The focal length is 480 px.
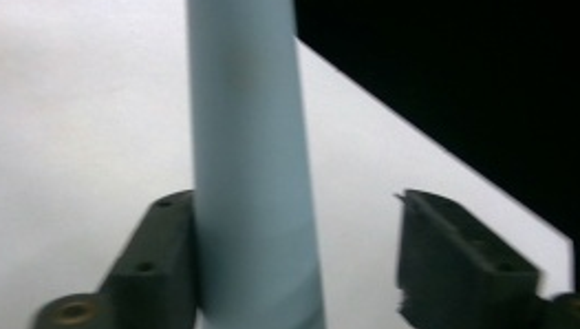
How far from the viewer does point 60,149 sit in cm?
19.5

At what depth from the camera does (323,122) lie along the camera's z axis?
348 mm

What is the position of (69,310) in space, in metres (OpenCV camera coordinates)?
(-0.031, 0.020, 0.064)

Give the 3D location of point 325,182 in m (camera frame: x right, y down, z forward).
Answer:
(0.021, 0.011, 0.289)

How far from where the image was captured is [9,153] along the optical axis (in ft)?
0.585

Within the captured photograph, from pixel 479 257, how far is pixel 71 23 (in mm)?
269

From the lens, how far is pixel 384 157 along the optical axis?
35.5 centimetres

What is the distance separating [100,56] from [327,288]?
17.6cm

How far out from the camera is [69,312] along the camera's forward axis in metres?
0.063

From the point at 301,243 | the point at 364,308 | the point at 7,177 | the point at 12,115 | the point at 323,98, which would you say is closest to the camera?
the point at 301,243

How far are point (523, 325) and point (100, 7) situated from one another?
30.8cm

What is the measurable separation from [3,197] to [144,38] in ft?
0.558

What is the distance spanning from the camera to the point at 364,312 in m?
0.218

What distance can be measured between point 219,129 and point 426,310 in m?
0.054

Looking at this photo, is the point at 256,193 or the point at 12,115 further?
the point at 12,115

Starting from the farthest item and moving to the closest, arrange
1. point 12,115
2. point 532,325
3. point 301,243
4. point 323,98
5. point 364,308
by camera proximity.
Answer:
point 323,98
point 364,308
point 12,115
point 301,243
point 532,325

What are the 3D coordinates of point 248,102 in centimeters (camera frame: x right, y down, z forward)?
(-0.8, -1.2, 9.3)

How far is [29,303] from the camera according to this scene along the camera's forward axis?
0.138 m

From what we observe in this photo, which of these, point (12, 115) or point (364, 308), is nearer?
point (12, 115)

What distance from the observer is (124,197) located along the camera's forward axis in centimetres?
19.3

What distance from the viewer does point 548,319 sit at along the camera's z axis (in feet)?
0.228

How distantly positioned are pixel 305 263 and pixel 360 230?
0.178 metres

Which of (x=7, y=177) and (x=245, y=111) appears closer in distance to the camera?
(x=245, y=111)
